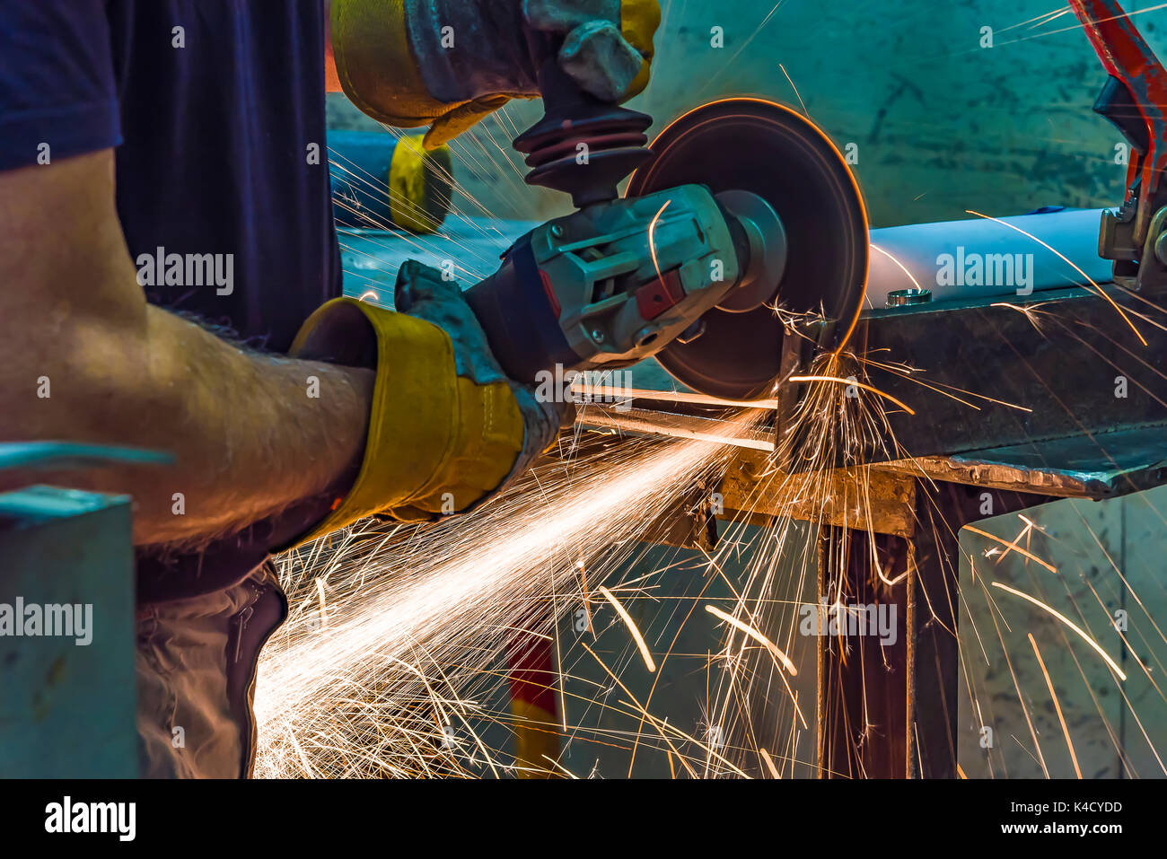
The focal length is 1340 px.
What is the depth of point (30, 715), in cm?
59.7
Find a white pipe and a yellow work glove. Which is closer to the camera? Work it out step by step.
White pipe: pixel (987, 256), depth ≈ 116.3 cm
Yellow work glove: pixel (426, 403), depth ≈ 88.2 cm
Comparison: 88.2 < 116.3
Closer: yellow work glove
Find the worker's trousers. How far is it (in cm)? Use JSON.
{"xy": [205, 679], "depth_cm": 92.2}
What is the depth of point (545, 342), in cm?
96.3
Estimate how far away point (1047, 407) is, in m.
1.07
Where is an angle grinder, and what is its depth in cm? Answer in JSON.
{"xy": [676, 244], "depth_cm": 96.7}
